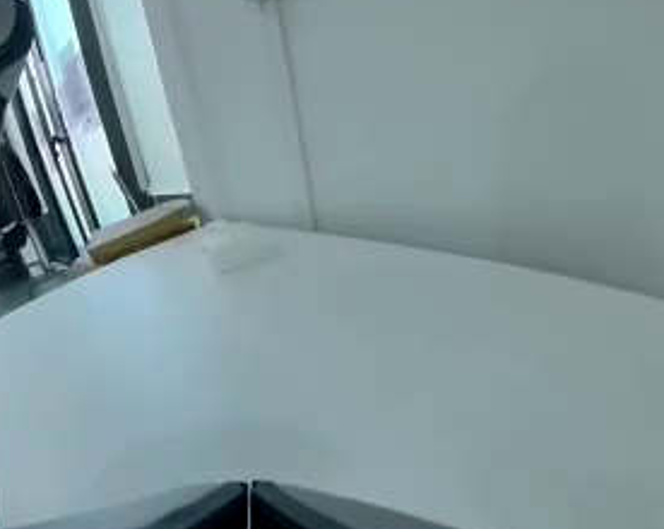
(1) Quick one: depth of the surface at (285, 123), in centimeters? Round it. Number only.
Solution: 68
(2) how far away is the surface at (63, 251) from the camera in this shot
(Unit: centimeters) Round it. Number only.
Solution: 270
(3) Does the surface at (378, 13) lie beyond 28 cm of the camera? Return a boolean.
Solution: true
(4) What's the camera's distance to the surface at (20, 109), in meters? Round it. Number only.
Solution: 2.06
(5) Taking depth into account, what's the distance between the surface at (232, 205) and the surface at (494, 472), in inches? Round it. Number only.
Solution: 31
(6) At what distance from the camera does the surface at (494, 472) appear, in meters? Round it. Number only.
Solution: 0.21
